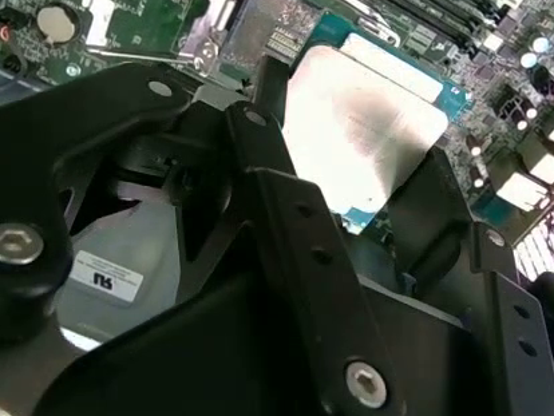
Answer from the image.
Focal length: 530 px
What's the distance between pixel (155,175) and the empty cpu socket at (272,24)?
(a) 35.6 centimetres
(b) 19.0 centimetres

(b) 19.0 centimetres

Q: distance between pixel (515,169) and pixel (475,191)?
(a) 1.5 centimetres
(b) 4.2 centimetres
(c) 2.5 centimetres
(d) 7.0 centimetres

(b) 4.2 centimetres

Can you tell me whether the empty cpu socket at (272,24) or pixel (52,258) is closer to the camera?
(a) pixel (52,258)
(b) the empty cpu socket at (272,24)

(a) pixel (52,258)

